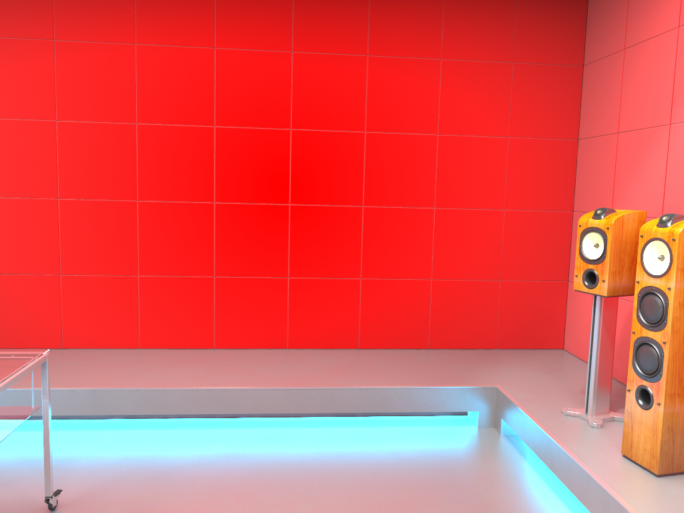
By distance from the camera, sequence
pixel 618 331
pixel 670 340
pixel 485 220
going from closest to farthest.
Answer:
1. pixel 670 340
2. pixel 618 331
3. pixel 485 220

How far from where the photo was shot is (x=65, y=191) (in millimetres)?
3852

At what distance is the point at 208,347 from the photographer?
13.3 ft

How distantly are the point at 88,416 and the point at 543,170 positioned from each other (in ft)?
10.9

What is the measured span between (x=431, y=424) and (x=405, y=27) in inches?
100

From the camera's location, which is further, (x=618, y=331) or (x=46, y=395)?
(x=618, y=331)

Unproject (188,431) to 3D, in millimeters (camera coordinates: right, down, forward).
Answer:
(-855, 974, 3302)

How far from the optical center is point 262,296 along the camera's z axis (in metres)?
4.05

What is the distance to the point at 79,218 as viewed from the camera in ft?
12.7

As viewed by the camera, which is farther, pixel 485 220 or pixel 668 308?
pixel 485 220

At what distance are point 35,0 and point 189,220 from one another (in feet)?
5.42

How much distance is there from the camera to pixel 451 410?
11.2 ft

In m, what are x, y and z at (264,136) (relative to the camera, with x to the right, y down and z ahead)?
(-0.52, -0.80, 3.93)

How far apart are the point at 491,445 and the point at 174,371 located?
6.18ft

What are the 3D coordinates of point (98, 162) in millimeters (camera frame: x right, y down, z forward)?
(-1582, -610, 3850)

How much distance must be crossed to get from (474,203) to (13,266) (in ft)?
10.2

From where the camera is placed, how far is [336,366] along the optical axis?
3.74 m

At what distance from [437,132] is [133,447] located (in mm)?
2706

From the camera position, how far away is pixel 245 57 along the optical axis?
386 cm

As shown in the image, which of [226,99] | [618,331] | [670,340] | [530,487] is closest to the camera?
[670,340]

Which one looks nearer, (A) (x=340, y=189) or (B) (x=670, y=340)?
(B) (x=670, y=340)

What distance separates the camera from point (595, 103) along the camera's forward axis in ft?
12.8

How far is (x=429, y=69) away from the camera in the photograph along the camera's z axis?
3.98 meters
